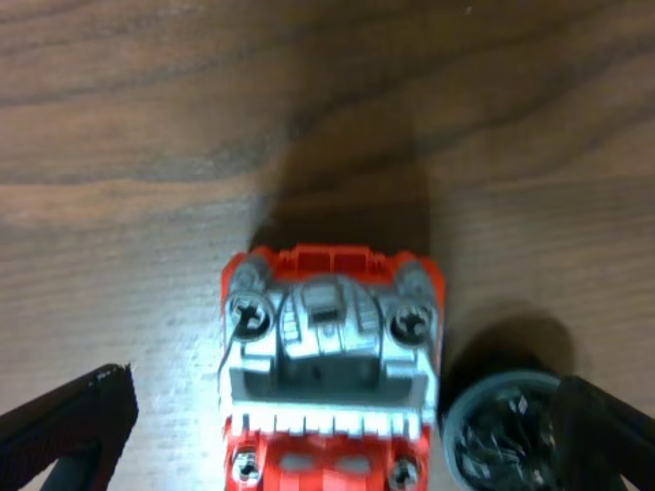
point (208, 82) depth ... 154 mm.
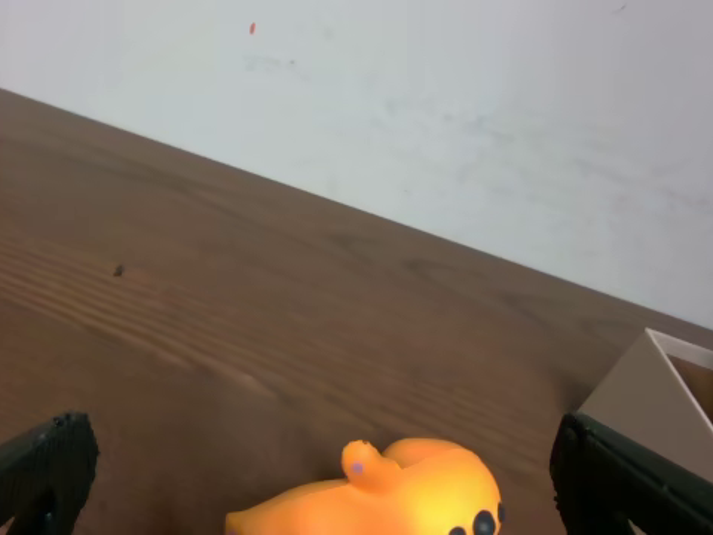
point (20, 458) depth ... 70 mm.
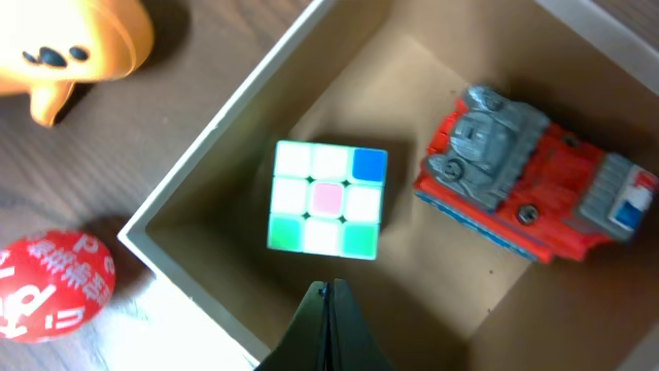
point (221, 273) depth ... 168 mm.
